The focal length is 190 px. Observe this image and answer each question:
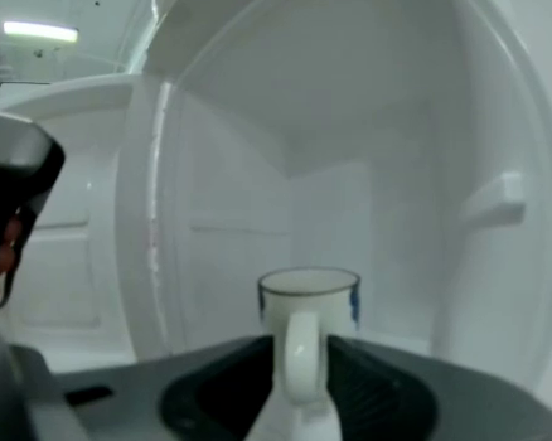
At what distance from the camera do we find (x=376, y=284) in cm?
18.4

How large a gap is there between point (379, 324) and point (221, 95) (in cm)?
31.6

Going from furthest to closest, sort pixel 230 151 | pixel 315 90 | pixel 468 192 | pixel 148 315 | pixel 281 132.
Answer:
pixel 281 132
pixel 230 151
pixel 315 90
pixel 148 315
pixel 468 192

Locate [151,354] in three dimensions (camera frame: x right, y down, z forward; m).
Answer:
(-0.140, 0.140, 0.158)

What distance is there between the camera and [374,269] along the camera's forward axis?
0.613ft

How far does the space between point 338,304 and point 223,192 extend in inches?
6.72

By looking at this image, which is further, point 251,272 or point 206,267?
point 251,272

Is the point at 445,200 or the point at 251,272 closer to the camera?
the point at 445,200

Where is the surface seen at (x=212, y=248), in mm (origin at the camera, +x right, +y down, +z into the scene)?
(-68, 29, 198)

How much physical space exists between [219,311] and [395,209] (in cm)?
22.0

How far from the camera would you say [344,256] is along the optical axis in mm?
214

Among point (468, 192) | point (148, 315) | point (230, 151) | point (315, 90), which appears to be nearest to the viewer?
point (468, 192)

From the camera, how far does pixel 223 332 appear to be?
0.192m

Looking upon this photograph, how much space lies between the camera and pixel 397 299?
16.6cm

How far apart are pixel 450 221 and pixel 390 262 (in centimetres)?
7.4

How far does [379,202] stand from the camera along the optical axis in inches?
7.39

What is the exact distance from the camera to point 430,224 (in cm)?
14.9

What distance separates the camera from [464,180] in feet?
0.405

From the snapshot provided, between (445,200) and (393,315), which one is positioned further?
(393,315)

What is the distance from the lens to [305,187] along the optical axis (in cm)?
25.8

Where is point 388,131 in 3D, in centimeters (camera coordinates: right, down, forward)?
(12.1, -10.2, 18.2)

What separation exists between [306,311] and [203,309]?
13.3 cm
